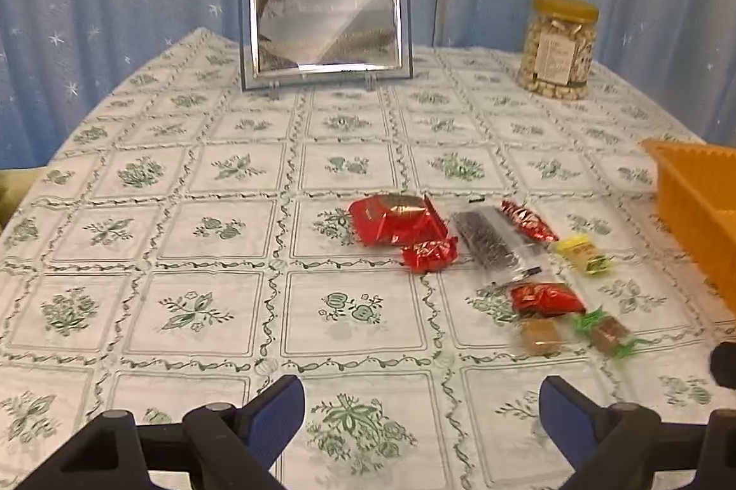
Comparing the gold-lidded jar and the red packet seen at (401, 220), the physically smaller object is the red packet.
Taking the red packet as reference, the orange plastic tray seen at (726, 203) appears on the right side in the photo.
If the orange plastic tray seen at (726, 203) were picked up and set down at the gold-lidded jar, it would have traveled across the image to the left.
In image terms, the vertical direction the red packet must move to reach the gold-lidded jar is up.
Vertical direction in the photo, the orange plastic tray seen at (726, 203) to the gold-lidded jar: up.
